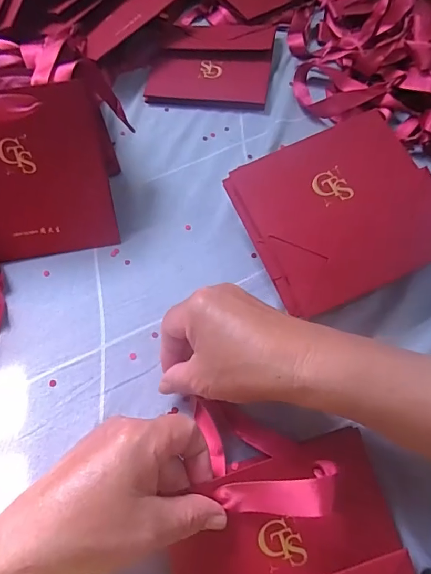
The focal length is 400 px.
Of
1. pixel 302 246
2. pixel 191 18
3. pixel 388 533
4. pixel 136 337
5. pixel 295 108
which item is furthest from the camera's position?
pixel 191 18

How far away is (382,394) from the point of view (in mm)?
211

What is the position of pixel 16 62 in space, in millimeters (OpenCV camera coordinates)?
(-188, -212, 382)

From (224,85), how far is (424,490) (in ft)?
1.446

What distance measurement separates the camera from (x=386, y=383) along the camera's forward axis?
0.211 m

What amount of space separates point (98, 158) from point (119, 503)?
0.896 feet

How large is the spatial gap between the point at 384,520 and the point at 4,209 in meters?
0.377

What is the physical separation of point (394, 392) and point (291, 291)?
0.116 m

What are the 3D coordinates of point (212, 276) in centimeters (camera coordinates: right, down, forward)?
(-0.3, -0.9, 36.4)

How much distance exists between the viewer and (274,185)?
32.9 cm

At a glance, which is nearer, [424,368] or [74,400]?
[424,368]

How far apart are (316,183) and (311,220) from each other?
36mm

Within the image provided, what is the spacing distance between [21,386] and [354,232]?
28.8 centimetres

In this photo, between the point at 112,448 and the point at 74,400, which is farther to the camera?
the point at 74,400

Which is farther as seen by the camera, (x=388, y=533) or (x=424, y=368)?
(x=388, y=533)

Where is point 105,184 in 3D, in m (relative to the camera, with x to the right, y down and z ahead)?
(-0.099, -0.092, 0.364)

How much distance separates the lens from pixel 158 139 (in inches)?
17.53

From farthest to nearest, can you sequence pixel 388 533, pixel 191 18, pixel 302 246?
pixel 191 18 → pixel 302 246 → pixel 388 533

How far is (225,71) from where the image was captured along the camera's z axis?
477 millimetres

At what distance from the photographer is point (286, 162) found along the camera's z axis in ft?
1.108

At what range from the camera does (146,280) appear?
361 millimetres

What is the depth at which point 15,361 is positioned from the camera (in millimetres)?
331

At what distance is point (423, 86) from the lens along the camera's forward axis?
42.4cm
